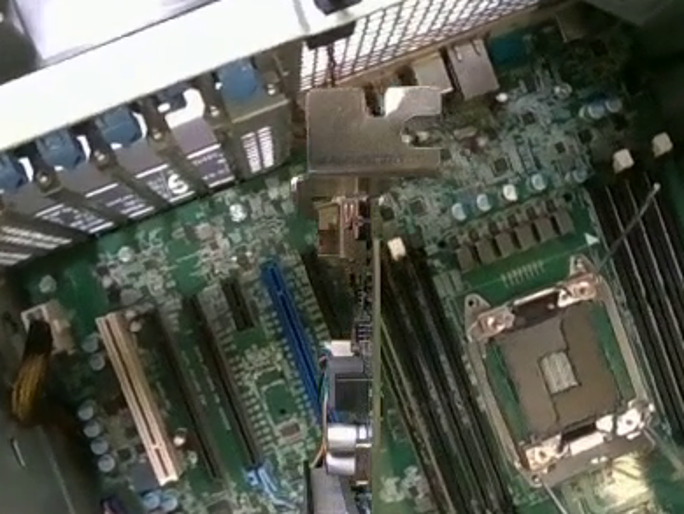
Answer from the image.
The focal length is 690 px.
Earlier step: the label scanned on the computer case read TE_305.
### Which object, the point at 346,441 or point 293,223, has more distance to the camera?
Point 293,223.

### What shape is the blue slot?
The blue slot is long, narrow and straight.

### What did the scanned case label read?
The scanned case label read TE_305.

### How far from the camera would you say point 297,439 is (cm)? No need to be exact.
33 centimeters.

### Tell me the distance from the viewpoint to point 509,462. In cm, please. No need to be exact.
34 centimeters.

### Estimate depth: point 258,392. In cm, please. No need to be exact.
33 centimeters.

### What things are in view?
A green circuit board with expansion slots, memory slots, a CPU socket, a metal bracket and part of a computer case.

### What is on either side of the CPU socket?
Long dark memory slots

